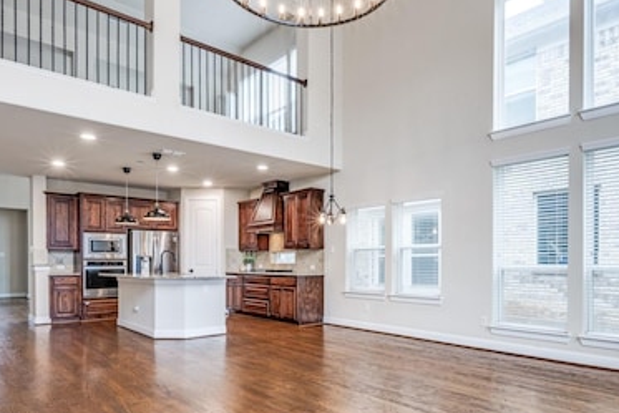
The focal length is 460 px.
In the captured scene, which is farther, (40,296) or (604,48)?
(40,296)

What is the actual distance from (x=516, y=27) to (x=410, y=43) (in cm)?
163

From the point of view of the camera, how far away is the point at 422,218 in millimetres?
6512

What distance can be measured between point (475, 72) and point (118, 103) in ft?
13.8

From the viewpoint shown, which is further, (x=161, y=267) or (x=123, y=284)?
(x=161, y=267)

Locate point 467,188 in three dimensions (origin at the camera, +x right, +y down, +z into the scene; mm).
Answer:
(2012, -214, 5671)

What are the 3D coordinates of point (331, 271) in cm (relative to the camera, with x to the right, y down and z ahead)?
(41, 116, 790)

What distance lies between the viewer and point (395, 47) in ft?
23.0

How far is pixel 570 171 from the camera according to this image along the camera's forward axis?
183 inches

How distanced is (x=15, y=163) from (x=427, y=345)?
270 inches

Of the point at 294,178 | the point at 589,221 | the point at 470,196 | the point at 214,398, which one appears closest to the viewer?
the point at 214,398

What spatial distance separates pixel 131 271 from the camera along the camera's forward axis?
9523mm

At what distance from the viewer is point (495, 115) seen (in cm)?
545

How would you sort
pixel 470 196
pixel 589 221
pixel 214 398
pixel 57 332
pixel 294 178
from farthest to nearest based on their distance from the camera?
1. pixel 294 178
2. pixel 57 332
3. pixel 470 196
4. pixel 589 221
5. pixel 214 398

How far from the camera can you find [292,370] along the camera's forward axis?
434cm

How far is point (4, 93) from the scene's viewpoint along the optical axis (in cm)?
487

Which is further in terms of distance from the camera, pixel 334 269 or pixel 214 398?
pixel 334 269

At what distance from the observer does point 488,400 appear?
325 centimetres

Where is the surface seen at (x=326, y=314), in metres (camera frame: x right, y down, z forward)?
(0.32, 1.92, 7.89)

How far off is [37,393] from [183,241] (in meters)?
6.39

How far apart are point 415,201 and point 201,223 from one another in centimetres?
528

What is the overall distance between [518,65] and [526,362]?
3.44 meters

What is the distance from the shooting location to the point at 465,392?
11.5ft
